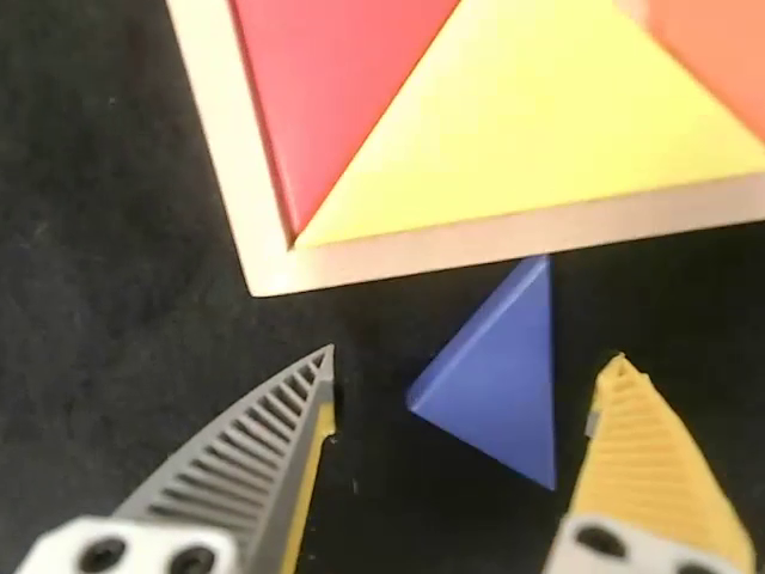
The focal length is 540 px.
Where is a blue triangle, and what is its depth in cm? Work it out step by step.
Position in the image: (495, 389)
Edges: (419, 375), (553, 372)
Span in the image = √((553 - 419)² + (375 - 372)²) = 134 px
Real span ≈ 3.2 cm
Distance = focal length · real span / span in the image = 540 · 3.2 / 134 = 12.9 cm
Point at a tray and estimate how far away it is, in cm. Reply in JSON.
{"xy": [478, 245], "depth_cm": 11.7}
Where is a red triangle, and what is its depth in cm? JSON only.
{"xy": [335, 72], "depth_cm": 10.3}
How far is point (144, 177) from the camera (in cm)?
11.8
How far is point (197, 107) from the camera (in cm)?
11.2
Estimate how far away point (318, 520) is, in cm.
15.3
